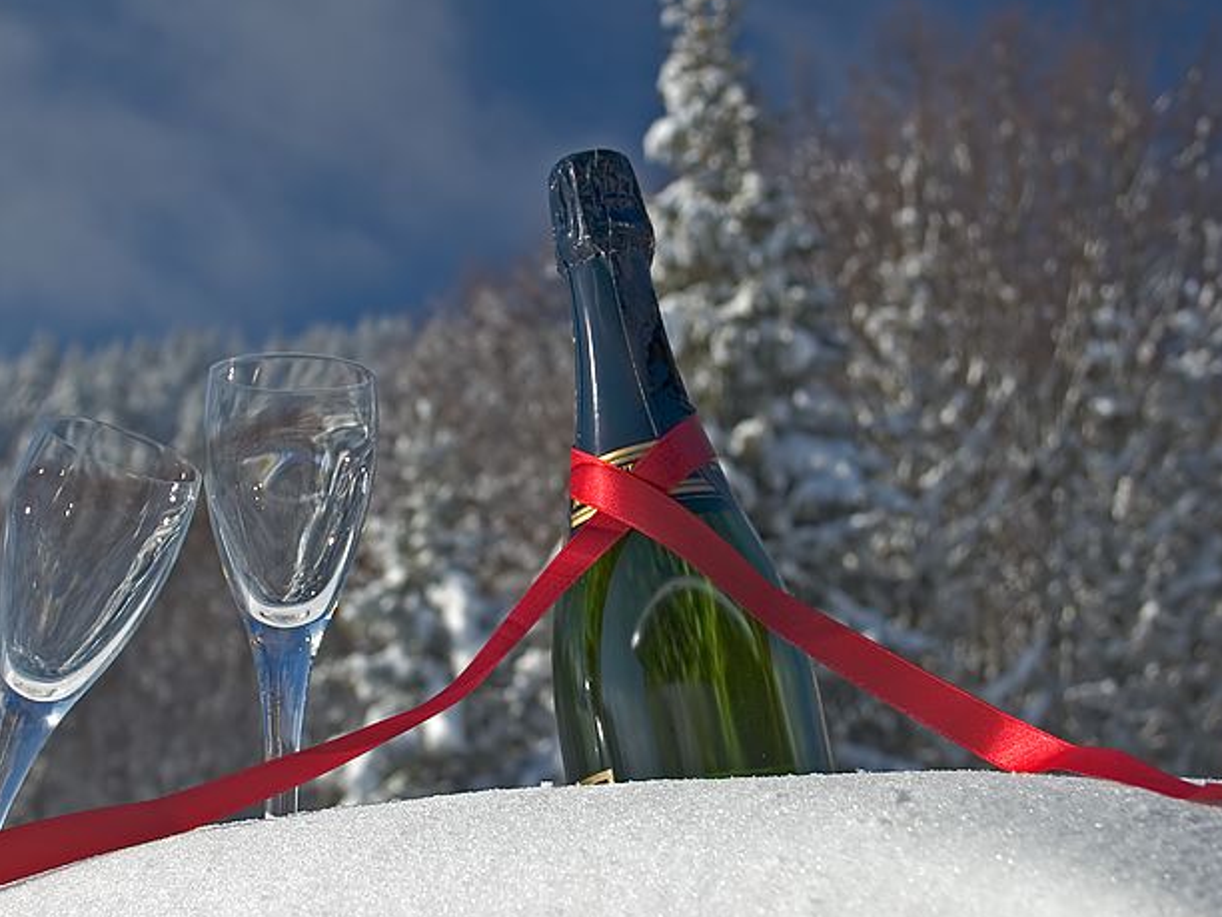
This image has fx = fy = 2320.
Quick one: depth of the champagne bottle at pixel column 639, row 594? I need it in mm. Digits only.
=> 816
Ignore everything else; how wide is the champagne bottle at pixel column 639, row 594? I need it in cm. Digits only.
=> 7.1
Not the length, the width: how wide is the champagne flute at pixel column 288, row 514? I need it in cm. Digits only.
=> 4.9
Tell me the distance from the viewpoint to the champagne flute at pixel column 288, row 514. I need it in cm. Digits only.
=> 74.0
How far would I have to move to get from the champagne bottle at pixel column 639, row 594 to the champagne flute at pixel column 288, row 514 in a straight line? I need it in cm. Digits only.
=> 14.4
